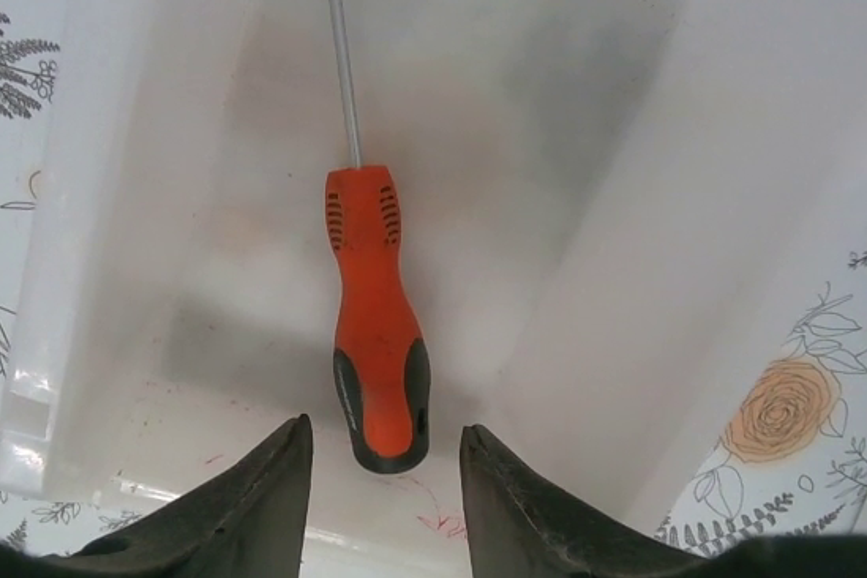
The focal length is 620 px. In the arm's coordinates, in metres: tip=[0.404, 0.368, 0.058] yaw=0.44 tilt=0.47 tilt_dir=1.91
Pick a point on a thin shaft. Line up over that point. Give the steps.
Thin shaft: at (351, 105)
Going straight down, the gripper lands at: (382, 410)
Error right in the image ~ -0.008 m
Error up in the image ~ 0.073 m
Image right, in the arm's axes = (cos(yaw), sin(yaw)) = (cos(0.44), sin(0.44)) = (0.905, 0.426)
Image up, in the arm's axes = (-sin(yaw), cos(yaw)) = (-0.426, 0.905)
Move = error right * image right + error up * image up = -0.008 * (0.905, 0.426) + 0.073 * (-0.426, 0.905) = (-0.038, 0.063) m
Goal = tip + move = (0.404, 0.368) + (-0.038, 0.063) = (0.366, 0.431) m
Length of the move = sqrt((-0.038)**2 + 0.063**2) = 0.074 m
Lined up already (within 0.02 m)? 0.074 >= 0.02, so no
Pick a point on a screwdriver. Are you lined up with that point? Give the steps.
Screwdriver: at (379, 357)
Going straight down, the gripper lands at: (382, 410)
Error right in the image ~ -0.001 m
Error up in the image ~ 0.014 m
Image right, in the arm's axes = (cos(yaw), sin(yaw)) = (cos(0.44), sin(0.44)) = (0.905, 0.426)
Image up, in the arm's axes = (-sin(yaw), cos(yaw)) = (-0.426, 0.905)
Move = error right * image right + error up * image up = -0.001 * (0.905, 0.426) + 0.014 * (-0.426, 0.905) = (-0.007, 0.012) m
Goal = tip + move = (0.404, 0.368) + (-0.007, 0.012) = (0.397, 0.380) m
Length of the move = sqrt((-0.007)**2 + 0.012**2) = 0.014 m
Lined up (within 0.02 m)? 0.014 < 0.02, so yes
